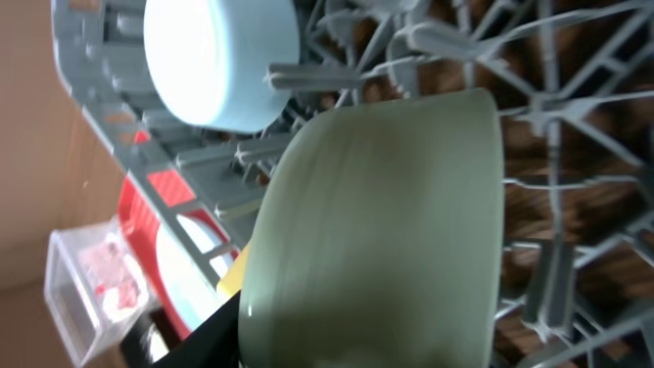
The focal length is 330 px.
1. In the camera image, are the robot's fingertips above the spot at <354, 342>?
Yes
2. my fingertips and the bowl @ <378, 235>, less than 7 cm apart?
Yes
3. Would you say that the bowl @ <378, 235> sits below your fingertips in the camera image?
No
